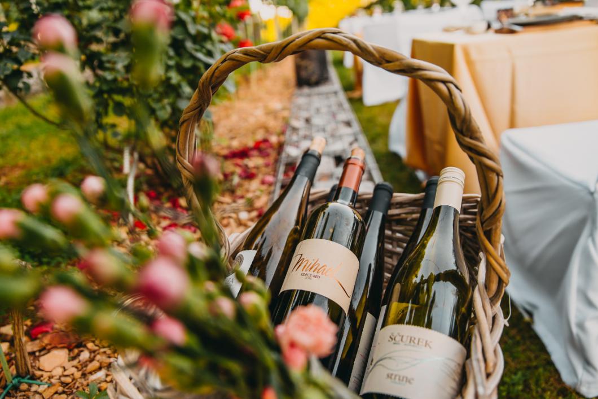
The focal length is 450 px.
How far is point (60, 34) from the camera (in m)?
0.270
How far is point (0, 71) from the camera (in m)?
0.851
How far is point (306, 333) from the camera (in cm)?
27.0
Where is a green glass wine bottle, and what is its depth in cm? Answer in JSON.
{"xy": [364, 297], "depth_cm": 59.1}
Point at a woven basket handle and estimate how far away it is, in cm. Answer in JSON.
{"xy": [387, 64], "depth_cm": 43.7}
